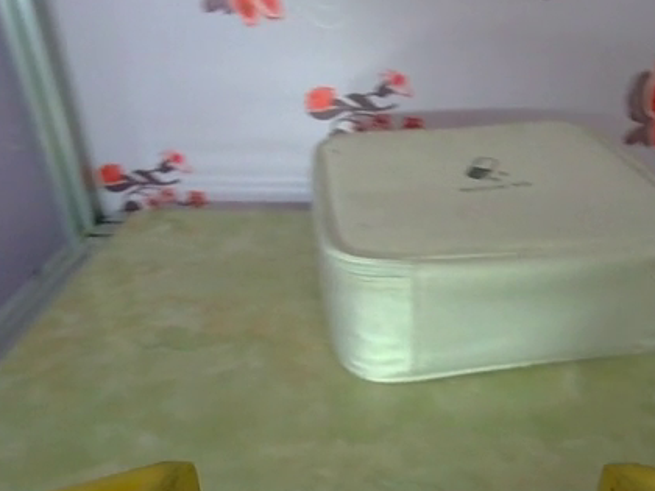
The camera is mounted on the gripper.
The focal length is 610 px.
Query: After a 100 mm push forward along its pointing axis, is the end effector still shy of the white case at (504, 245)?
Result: Yes
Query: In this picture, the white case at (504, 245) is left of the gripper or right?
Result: Right
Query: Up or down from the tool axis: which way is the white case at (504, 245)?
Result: Down
